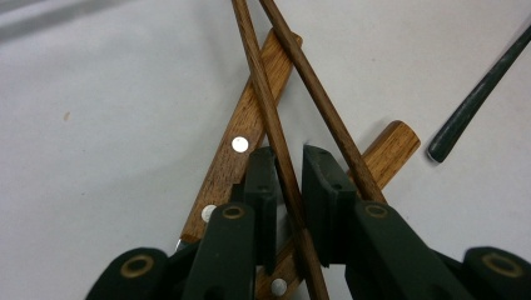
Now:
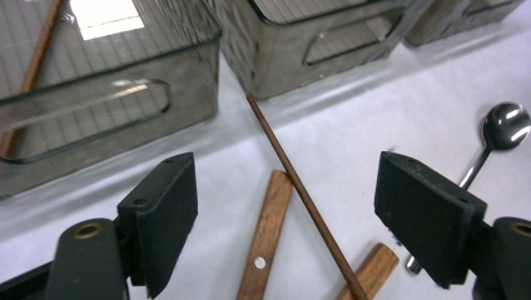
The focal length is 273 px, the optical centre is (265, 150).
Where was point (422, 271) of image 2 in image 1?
[447, 160]
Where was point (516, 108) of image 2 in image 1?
out of view
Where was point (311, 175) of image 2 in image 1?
[301, 32]
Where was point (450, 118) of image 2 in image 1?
out of view
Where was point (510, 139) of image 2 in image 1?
out of view
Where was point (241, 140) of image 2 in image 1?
out of view
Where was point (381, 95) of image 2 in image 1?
out of view
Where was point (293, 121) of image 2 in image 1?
out of view
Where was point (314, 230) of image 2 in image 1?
[304, 104]
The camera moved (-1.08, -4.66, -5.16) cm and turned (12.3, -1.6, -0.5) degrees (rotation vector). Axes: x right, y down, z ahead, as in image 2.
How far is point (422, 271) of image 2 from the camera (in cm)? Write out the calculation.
Match in image 1: (447, 160)
Lens distortion: small
With the camera's turn undone = (447, 160) rotated by (-12.3, 1.6, 0.5) degrees = (464, 223)
Parallax in y = 223 - 271 = -48 px
Pixels from centre = 223 - 150 = 73 px
Depth = (focal length * move down - pixels from centre * move ahead) / parallax = (273 * (-4.66) - 73 * (-5.16)) / (-48) = (-1272.18 - (-376.68)) / (-48) = -895.5 / (-48) = 18.7 cm
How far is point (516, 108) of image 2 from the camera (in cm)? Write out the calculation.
Match in image 1: out of view, so can't triangulate
Depth by eye ~ 23.0 cm
